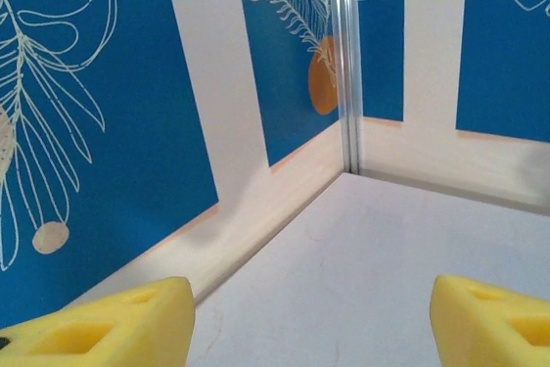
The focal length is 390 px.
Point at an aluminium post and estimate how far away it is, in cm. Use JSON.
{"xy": [345, 47], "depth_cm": 81.6}
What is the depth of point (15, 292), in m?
0.40
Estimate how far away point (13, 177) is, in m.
0.38
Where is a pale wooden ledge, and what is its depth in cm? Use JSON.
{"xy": [266, 213], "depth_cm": 72.4}
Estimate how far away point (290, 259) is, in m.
0.66
